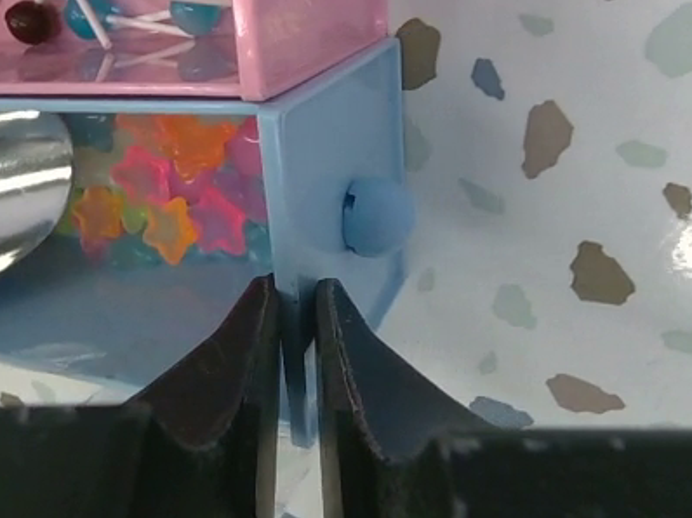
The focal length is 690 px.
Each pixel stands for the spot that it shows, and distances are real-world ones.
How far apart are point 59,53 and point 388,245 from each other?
0.108m

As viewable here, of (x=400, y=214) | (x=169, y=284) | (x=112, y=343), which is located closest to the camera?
(x=400, y=214)

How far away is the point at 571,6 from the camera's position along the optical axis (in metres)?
0.163

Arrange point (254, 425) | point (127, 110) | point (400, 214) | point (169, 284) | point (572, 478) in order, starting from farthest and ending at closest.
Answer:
point (169, 284) > point (400, 214) > point (127, 110) > point (254, 425) > point (572, 478)

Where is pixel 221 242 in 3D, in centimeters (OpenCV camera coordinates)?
(-3.9, -0.5, 21.0)

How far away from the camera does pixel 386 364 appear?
9.8cm

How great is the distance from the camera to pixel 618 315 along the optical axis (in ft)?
0.628

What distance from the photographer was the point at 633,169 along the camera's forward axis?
0.174 metres

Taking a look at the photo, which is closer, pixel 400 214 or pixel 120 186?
pixel 400 214

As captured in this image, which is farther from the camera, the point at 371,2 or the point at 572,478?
the point at 371,2

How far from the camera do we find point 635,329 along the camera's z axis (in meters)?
0.192

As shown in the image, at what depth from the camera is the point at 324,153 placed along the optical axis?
14.2 centimetres

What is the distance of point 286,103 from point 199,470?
0.292ft

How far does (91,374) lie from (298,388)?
0.203 ft

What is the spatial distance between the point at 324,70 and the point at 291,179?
3.1cm

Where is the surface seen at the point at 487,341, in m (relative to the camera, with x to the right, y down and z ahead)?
(0.042, 0.024, 0.209)

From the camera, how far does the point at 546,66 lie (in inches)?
6.73

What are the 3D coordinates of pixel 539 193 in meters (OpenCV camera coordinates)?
(0.051, -0.018, 0.185)

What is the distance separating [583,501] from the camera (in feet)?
0.107

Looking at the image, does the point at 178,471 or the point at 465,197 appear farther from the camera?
the point at 465,197

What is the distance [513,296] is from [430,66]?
0.228 ft

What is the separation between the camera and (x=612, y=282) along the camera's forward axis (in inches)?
7.41
